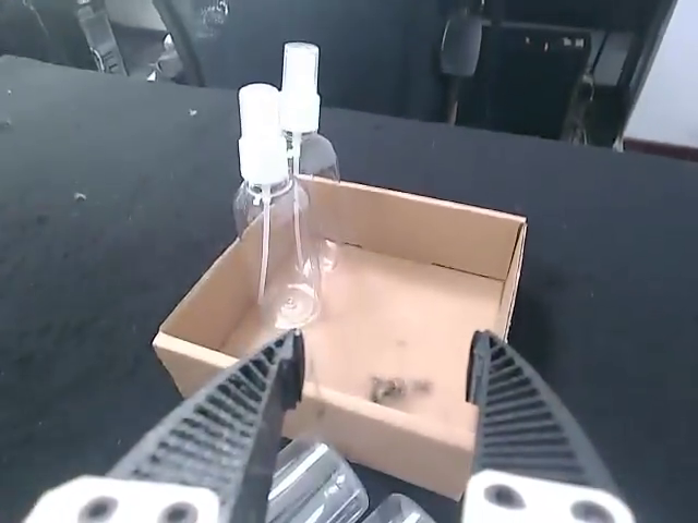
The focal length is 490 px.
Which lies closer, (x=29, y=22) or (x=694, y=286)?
(x=694, y=286)

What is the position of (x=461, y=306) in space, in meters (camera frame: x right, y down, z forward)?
(0.070, 0.030, 0.291)

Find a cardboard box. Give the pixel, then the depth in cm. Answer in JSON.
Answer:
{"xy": [458, 274], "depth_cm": 30.8}

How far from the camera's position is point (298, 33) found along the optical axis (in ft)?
2.346

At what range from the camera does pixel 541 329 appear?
280 mm

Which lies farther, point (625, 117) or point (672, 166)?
point (625, 117)

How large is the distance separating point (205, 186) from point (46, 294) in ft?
0.444

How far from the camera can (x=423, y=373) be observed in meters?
0.263

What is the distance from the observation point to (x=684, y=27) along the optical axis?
3.904 ft

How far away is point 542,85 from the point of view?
122.6 cm

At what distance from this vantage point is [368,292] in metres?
0.304

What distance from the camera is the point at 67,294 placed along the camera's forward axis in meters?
0.325

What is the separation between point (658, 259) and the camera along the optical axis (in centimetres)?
30.9

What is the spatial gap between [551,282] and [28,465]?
30.3 centimetres

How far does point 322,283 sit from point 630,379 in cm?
17.6

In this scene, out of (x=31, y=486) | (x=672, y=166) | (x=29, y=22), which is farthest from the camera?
(x=29, y=22)

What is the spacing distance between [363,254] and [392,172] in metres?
0.095

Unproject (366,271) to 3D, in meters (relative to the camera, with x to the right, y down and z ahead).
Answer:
(0.016, 0.011, 0.315)
